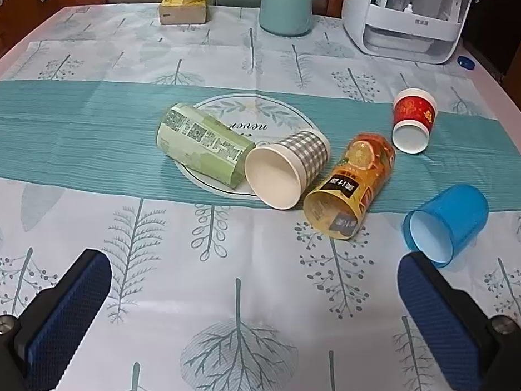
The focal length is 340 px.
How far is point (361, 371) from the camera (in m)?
0.250
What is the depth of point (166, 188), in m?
0.388
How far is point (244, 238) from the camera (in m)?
0.350
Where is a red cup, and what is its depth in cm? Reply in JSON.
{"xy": [413, 106], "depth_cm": 45.4}
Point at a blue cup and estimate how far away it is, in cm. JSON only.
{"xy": [438, 229], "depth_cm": 32.2}
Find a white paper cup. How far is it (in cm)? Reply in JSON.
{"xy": [284, 169], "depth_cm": 35.7}
